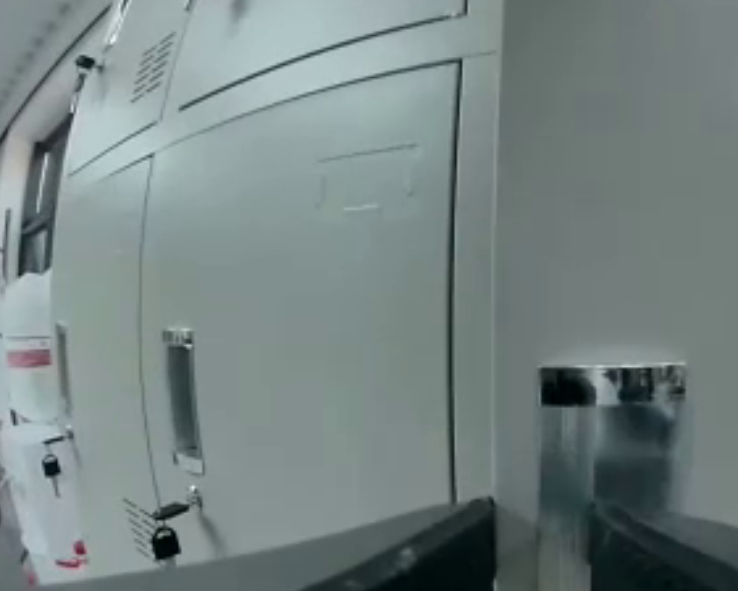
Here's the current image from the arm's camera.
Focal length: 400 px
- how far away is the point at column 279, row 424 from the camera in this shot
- 255 millimetres
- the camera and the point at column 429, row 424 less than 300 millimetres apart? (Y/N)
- Y
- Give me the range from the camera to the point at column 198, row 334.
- 305 millimetres
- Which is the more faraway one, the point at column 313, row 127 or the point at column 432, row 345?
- the point at column 313, row 127
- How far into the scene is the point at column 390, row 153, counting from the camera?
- 213 millimetres
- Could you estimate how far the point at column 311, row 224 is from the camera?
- 242 millimetres
